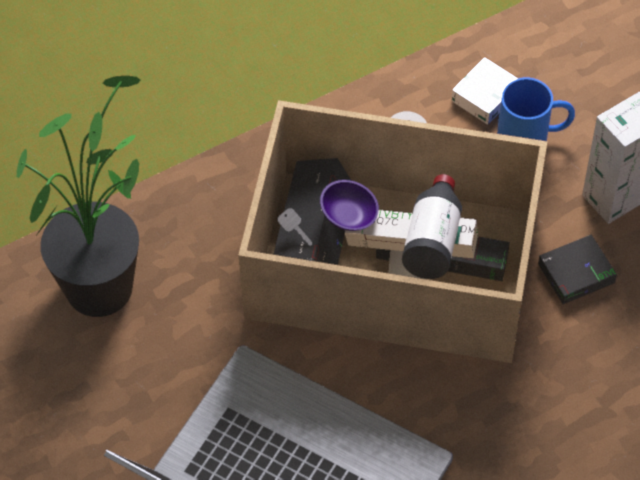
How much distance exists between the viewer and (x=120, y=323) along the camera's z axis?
2.695m

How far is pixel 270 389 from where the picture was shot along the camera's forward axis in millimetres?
2623

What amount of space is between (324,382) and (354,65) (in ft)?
5.080

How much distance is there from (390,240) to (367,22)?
1.561m

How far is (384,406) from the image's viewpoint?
8.600 feet

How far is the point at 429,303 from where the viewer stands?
8.406 ft

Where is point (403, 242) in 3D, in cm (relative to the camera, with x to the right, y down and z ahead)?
(11.6, 0.3, 265.2)

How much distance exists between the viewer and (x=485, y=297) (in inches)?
99.25

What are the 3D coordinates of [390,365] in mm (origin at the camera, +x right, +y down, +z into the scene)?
(98, 174, 2655)

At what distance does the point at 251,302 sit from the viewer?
2.654m

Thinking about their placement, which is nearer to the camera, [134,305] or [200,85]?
[134,305]

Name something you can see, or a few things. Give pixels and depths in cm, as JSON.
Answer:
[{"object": "mug", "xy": [530, 110], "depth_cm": 284.8}, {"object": "bowl", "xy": [349, 205], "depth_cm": 267.1}]

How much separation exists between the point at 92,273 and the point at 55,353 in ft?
0.485

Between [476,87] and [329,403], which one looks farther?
[476,87]

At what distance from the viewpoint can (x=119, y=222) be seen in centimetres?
264.0

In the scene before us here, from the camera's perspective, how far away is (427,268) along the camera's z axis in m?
2.557

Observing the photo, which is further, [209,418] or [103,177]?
[103,177]

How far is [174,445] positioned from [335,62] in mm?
1658
